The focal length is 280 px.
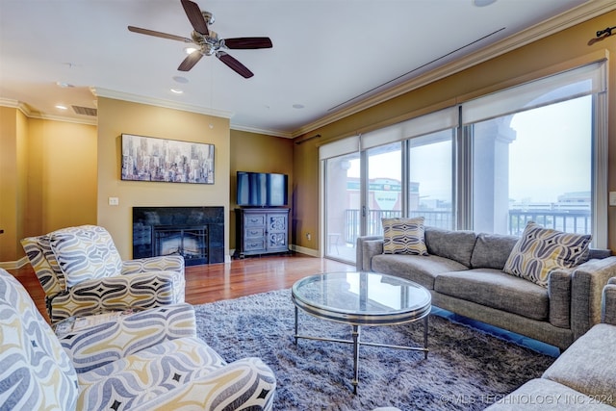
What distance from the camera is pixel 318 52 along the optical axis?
2.97m

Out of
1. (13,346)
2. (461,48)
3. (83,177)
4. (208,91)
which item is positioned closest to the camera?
(13,346)

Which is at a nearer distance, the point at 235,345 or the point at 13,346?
the point at 13,346

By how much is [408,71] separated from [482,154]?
1.32 meters

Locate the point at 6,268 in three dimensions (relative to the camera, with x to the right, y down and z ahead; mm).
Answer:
(-4737, 982, 4348)

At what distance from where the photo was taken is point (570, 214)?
253 cm

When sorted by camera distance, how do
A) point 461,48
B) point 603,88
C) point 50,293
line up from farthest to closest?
point 461,48
point 603,88
point 50,293

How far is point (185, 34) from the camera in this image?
2.69 meters

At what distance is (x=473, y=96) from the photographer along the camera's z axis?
303 centimetres

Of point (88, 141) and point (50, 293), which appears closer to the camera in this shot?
point (50, 293)

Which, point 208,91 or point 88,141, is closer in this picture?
point 208,91

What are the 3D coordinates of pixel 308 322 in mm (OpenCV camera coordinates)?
(4, 1015, 2395)

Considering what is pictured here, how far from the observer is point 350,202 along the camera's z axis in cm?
541

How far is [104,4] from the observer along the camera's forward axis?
2256mm

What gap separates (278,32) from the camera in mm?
2619

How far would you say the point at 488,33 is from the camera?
8.63 ft

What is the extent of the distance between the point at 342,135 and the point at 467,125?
7.02 feet

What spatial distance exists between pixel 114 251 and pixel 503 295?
297 cm

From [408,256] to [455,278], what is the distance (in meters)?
0.72

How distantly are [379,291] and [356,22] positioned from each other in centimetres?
231

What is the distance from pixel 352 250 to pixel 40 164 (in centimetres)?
581

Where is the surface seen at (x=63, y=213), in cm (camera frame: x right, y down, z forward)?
(-442, 14, 499)

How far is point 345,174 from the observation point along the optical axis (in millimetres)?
5352
